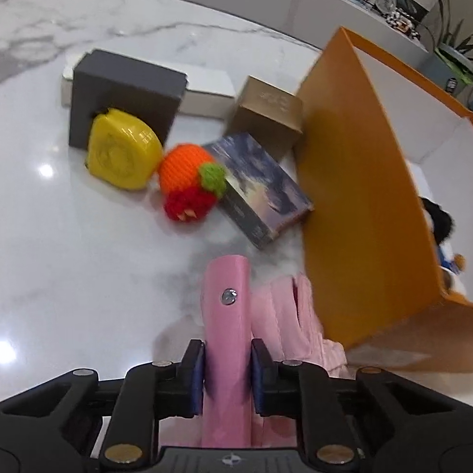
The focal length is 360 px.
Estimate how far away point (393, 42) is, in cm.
142.4
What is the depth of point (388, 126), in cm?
19.7
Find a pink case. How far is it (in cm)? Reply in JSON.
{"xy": [228, 407], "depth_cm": 12.1}
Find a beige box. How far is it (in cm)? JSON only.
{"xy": [268, 112], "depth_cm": 27.7}
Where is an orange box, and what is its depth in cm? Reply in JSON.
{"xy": [387, 140], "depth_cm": 19.7}
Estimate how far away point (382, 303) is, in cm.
17.7
